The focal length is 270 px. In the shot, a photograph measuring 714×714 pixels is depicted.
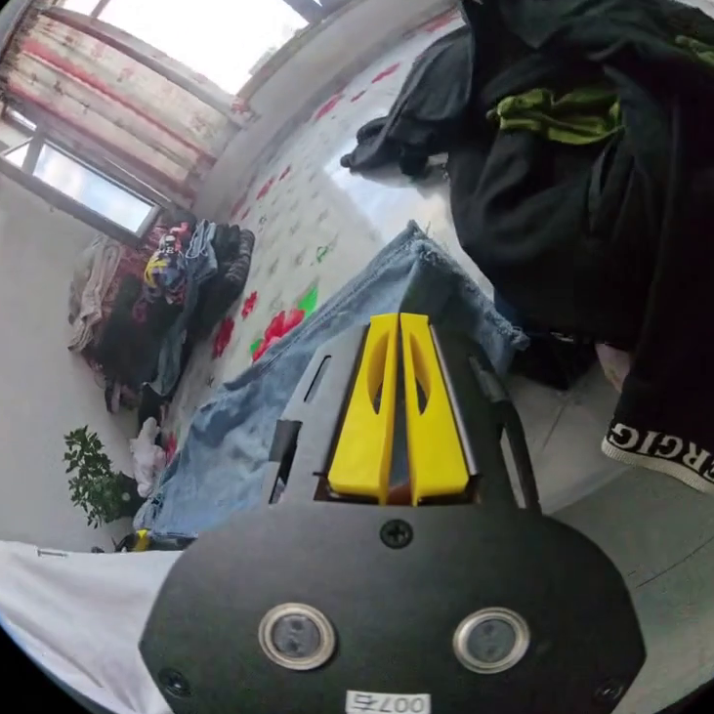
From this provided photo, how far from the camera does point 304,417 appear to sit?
0.080 meters

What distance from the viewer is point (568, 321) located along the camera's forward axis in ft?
0.473

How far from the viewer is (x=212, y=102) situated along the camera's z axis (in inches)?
42.87

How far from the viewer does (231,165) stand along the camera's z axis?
151.4 centimetres

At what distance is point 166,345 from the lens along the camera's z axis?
0.974m

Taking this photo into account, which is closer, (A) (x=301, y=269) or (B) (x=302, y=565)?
(B) (x=302, y=565)

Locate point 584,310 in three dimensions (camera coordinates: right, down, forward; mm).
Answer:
(137, -25, 128)

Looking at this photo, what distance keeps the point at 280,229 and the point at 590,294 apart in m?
0.861

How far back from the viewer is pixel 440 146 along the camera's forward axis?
282mm

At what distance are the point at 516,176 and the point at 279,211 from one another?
0.900 meters

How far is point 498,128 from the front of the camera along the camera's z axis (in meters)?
0.190

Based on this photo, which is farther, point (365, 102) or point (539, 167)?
point (365, 102)

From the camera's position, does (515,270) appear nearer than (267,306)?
Yes

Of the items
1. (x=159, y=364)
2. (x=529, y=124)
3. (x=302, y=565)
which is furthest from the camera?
(x=159, y=364)

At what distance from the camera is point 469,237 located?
20.4cm

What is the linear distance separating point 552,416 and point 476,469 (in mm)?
212

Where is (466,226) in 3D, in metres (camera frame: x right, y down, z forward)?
(0.096, -0.115, 0.212)

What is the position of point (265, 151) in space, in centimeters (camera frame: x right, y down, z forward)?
(-66.1, -134.4, 147.6)

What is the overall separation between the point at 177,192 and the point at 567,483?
7.722 feet

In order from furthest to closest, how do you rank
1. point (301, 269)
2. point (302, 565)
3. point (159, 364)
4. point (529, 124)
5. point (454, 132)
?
point (159, 364) → point (301, 269) → point (454, 132) → point (529, 124) → point (302, 565)

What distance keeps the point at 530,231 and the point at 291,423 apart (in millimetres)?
181

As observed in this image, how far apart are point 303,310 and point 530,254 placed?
1.479ft

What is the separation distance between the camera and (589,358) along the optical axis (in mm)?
181
